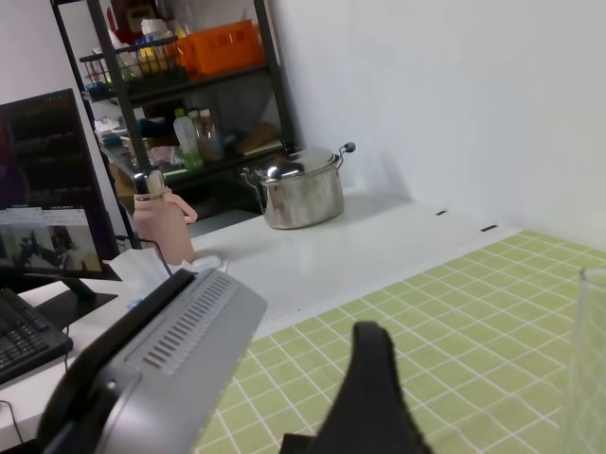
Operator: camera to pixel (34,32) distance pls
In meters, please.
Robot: The camera is 2.95 metres from pixel (34,32).
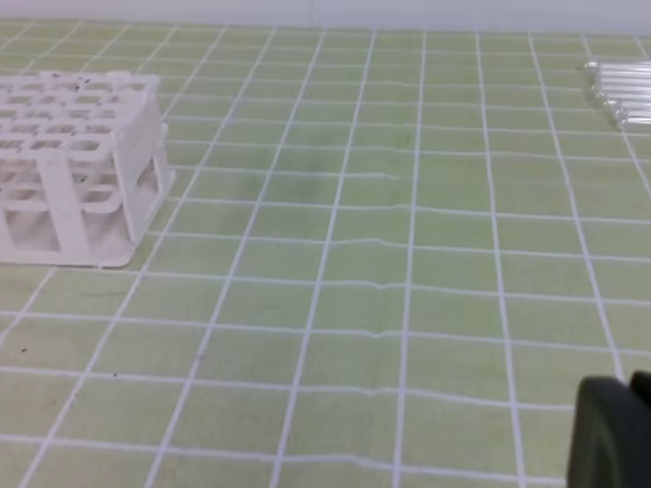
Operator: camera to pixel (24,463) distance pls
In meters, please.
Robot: The camera is 0.31 metres from pixel (24,463).
